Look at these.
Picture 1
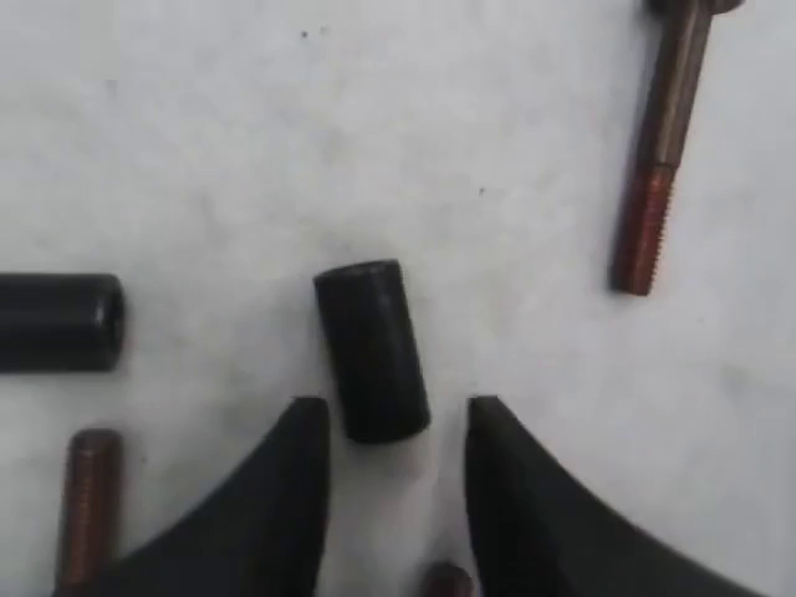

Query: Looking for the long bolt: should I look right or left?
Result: right
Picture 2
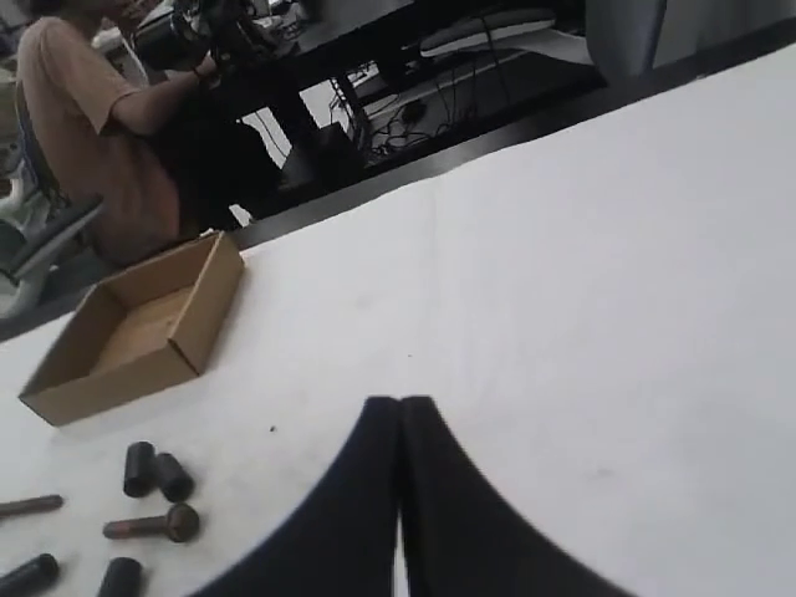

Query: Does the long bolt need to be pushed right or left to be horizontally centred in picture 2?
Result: right
